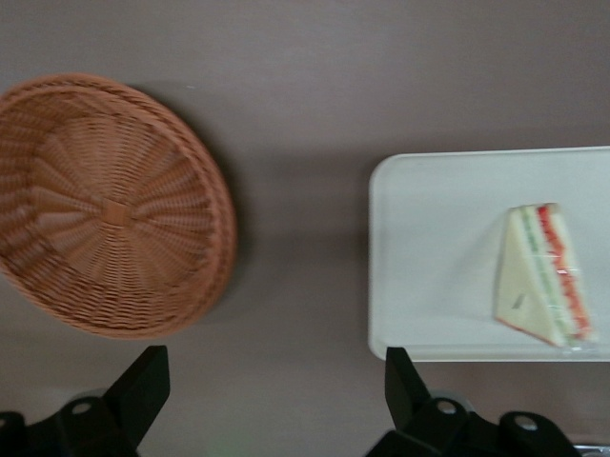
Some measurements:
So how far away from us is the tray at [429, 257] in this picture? ~43.1 cm.
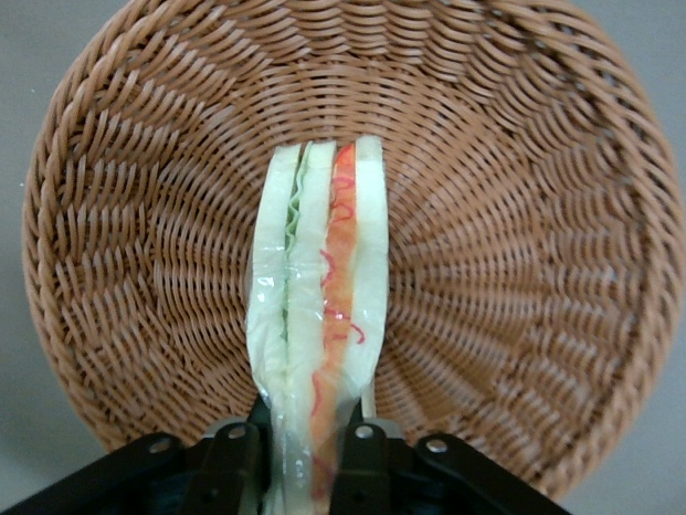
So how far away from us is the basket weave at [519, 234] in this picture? ~21.9 cm.
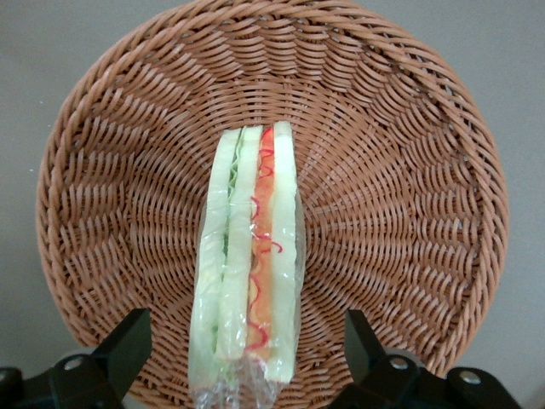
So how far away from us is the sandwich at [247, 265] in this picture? ~15.8 cm.
